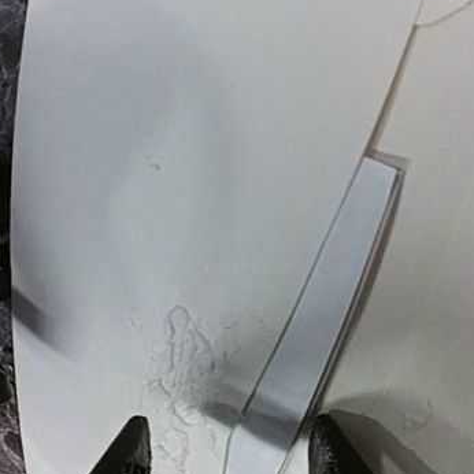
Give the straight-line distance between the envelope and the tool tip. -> 7.8 centimetres
